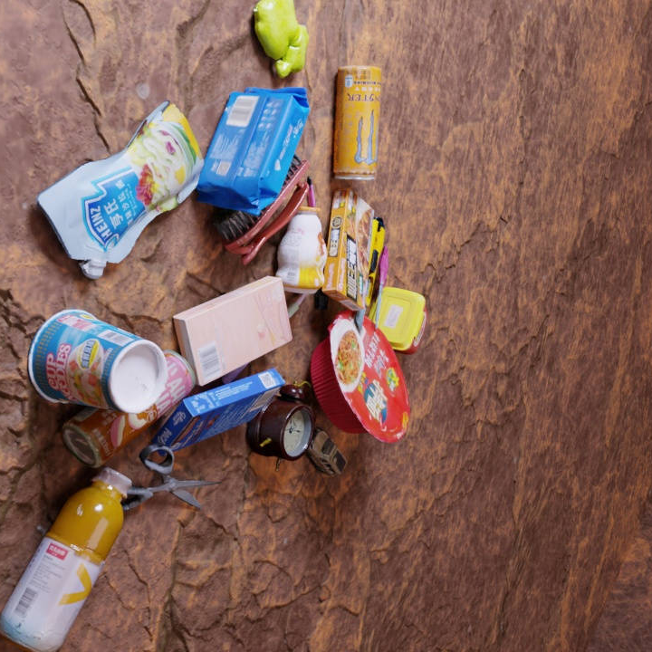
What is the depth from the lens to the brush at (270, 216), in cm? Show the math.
Edges: (309, 161), (223, 247)
True size across the line of sight ≈ 14.3 cm
Size in the image = sqrt((309 - 223)^2 + (247 - 161)^2) = 122 px
Focal length ≈ 830 px
Distance from the camera = focal length * true size / size in the image = 830 * 14.3 / 122 = 97.3 cm
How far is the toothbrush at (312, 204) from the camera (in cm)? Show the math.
Edges: (311, 178), (319, 310)
True size across the line of sight ≈ 17.7 cm
Size in the image = sqrt((319 - 311)^2 + (310 - 178)^2) = 132 px
Distance from the camera = focal length * true size / size in the image = 830 * 17.7 / 132 = 111.3 cm
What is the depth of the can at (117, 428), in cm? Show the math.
Edges: (72, 453), (187, 362)
True size across the line of sight ≈ 15.5 cm
Size in the image = sqrt((187 - 72)^2 + (453 - 362)^2) = 147 px
Distance from the camera = focal length * true size / size in the image = 830 * 15.5 / 147 = 87.5 cm
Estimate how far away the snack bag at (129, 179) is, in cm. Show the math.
Edges: (59, 241), (196, 139)
True size across the line of sight ≈ 17.2 cm
Size in the image = sqrt((196 - 59)^2 + (241 - 139)^2) = 171 px
Distance from the camera = focal length * true size / size in the image = 830 * 17.2 / 171 = 83.5 cm
